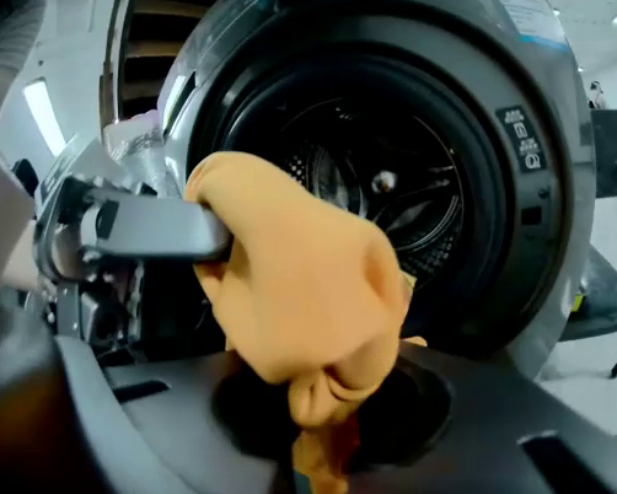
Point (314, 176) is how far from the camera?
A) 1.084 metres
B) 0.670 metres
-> B
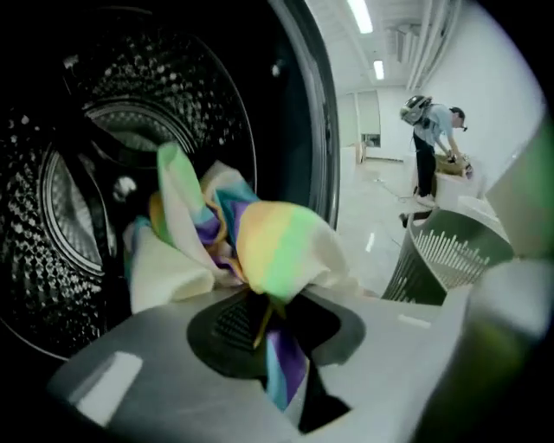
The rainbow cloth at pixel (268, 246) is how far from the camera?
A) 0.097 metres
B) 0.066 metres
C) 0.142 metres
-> A
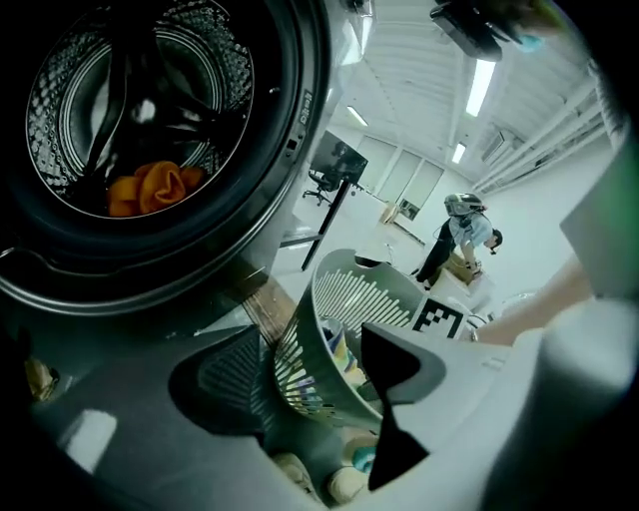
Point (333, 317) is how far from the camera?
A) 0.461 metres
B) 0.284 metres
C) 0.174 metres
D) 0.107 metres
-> A
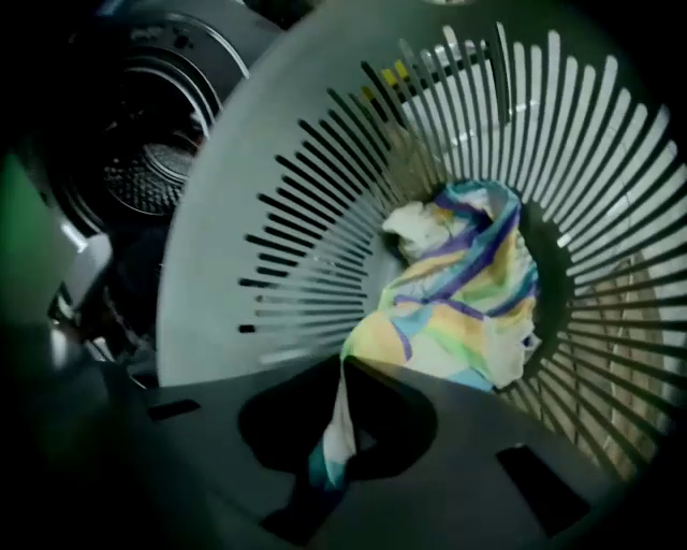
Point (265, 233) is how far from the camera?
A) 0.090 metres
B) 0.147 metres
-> B
